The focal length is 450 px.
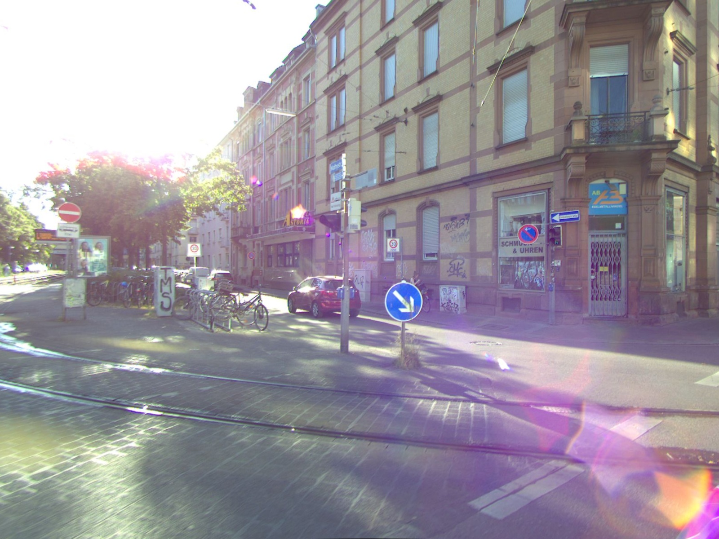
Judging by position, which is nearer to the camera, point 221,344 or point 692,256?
point 221,344

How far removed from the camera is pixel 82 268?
822 inches

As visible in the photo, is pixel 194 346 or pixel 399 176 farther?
pixel 399 176

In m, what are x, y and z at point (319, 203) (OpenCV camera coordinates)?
(-2.51, -4.00, 28.01)

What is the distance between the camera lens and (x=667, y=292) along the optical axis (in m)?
12.6

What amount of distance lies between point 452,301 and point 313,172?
50.9 ft

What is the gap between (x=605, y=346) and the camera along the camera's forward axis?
9.09 m

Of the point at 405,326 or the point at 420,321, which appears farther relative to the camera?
the point at 420,321

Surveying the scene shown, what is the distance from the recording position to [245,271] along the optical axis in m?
42.6

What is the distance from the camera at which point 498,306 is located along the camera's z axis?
49.9 ft

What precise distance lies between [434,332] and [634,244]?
638cm

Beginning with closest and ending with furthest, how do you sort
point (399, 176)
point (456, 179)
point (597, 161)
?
point (597, 161) < point (456, 179) < point (399, 176)

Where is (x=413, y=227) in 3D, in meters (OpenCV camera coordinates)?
(2.40, -1.80, 19.65)

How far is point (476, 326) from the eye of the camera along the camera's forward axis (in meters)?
13.7

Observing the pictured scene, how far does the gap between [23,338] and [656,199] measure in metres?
16.2

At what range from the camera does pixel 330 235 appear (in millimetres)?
27162

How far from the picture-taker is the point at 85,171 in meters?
32.7

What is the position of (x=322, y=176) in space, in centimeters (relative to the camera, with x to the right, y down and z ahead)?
(-227, -553, 2764)

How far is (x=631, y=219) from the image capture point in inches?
501

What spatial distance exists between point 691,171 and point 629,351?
871 cm

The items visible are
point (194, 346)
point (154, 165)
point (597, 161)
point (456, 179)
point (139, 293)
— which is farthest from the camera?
point (154, 165)

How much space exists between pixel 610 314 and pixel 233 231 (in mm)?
36242

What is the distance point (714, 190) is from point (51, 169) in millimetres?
39505
